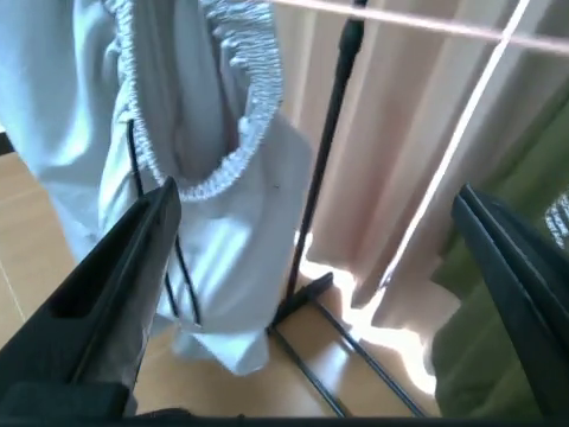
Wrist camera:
foreground pick, the point at (321, 273) vs the point at (465, 205) ... The point at (465, 205)
the point at (562, 17) depth (from camera) ... 50 cm
the point at (294, 364) observed depth ... 104 cm
straight-line distance the point at (321, 273) to the point at (562, 17) ... 89 cm
the point at (349, 102) range from camera ... 84 cm
depth to the point at (151, 386) ... 99 cm
